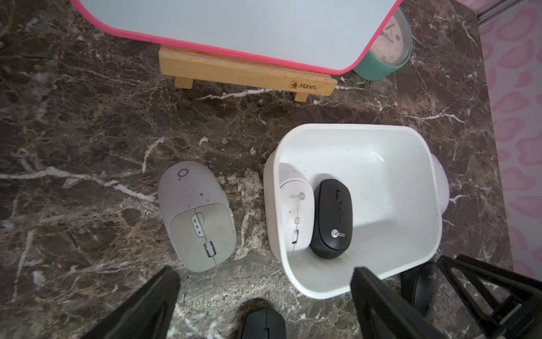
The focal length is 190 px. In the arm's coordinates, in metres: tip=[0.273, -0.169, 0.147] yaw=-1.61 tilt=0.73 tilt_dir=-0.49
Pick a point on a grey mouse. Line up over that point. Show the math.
Grey mouse: pixel (196, 217)
Going straight down, the gripper lands at: (226, 240)
Error right in the image: about -0.031 m
Error up in the image: about 0.023 m
Image right, in the arm's axes = (cos(yaw), sin(yaw)) = (cos(-1.61), sin(-1.61)) = (-0.039, -0.999)
Image up, in the arm's axes = (-sin(yaw), cos(yaw)) = (0.999, -0.039)
Move = error right * image right + error up * image up = -0.031 * (-0.039, -0.999) + 0.023 * (0.999, -0.039) = (0.024, 0.030) m
Goal = tip + move = (0.273, -0.169) + (0.024, 0.030) = (0.297, -0.139) m
Length of the move = sqrt(0.024^2 + 0.030^2) = 0.038 m
Lined up to begin with (within 0.02 m)? 0.038 >= 0.02, so no
